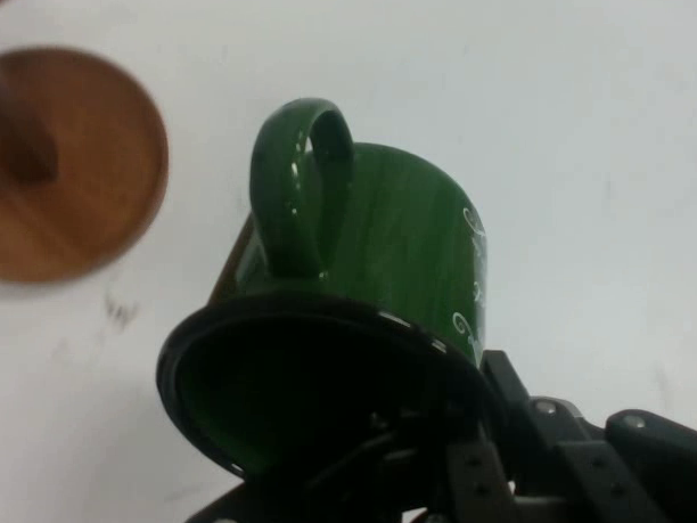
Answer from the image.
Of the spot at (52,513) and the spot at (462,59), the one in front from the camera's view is the spot at (52,513).
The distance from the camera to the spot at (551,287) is 39.8 centimetres.
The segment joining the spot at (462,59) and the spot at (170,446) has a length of 29.3 centimetres.
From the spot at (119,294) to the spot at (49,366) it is 5.0 centimetres.
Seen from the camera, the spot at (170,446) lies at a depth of 35.7 centimetres.
